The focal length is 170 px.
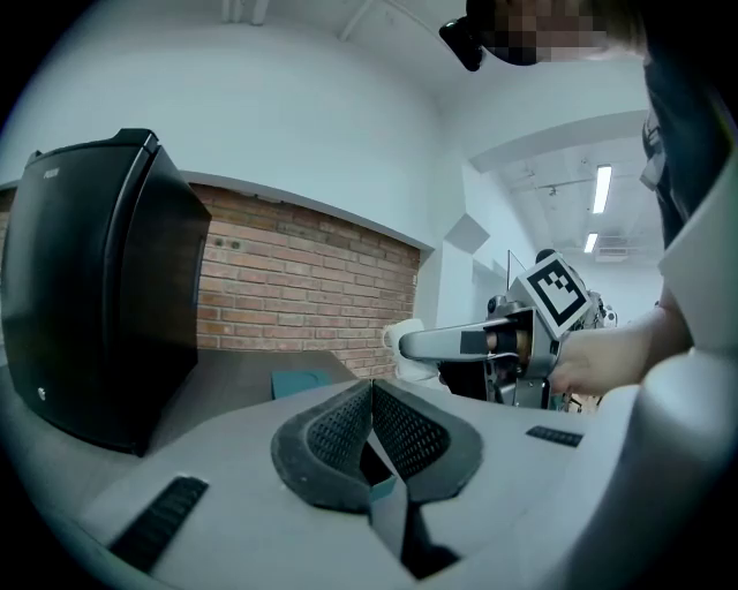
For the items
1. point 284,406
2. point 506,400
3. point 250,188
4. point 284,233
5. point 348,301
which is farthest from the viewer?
point 348,301

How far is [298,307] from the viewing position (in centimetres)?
76.2

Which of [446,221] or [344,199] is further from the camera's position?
[446,221]

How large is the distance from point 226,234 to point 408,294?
1.05 meters

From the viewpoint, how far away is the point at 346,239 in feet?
2.90

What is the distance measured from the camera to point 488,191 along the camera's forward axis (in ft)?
5.63

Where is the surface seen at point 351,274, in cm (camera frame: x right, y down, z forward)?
(-10.3, -9.9, 90.9)

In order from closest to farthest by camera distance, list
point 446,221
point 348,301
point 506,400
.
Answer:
1. point 506,400
2. point 348,301
3. point 446,221

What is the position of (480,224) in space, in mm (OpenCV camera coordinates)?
(745, -474, 1027)

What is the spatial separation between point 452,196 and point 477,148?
0.51 m

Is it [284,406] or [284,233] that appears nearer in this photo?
[284,406]

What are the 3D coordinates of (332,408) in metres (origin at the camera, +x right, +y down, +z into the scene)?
(-0.018, 0.054, 0.072)

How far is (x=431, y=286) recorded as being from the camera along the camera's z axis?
1.10 m

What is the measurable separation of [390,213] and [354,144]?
420 millimetres

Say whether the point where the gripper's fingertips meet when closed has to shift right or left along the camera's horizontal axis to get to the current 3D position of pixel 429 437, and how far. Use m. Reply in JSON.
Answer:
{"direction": "right", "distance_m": 0.017}

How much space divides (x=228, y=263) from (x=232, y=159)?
41.4 centimetres

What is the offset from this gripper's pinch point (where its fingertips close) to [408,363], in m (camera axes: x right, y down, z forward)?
(0.030, 0.017, 0.056)

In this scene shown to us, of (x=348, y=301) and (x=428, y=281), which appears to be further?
(x=428, y=281)

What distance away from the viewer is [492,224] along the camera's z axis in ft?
5.59

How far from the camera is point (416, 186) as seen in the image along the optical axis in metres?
0.99

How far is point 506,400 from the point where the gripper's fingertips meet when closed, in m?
0.12

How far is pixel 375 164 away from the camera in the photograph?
32.13 inches

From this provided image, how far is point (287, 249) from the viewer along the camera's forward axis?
0.73 m

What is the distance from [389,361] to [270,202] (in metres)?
1.10

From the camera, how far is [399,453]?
0.07 metres

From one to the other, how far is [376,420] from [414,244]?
42.69 inches

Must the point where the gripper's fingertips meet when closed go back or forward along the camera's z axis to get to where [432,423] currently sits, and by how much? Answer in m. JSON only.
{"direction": "back", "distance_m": 0.049}
